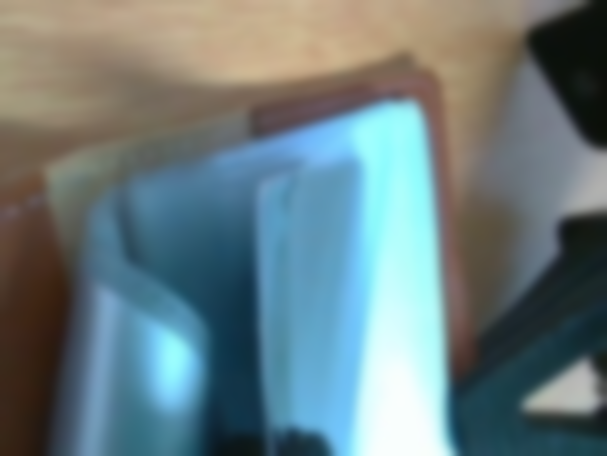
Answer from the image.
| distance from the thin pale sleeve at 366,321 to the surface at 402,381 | 0.7 in |
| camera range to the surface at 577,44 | 7.4 in |
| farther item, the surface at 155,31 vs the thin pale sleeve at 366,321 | the thin pale sleeve at 366,321 |
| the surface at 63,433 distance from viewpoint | 3.2 in |
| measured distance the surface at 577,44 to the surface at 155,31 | 5.2 in |
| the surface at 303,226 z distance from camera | 4.4 in |
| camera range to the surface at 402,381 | 5.6 in |
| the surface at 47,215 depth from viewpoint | 3.2 in |
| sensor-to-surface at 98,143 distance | 3.4 in |
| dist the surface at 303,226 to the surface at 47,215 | 1.7 in |
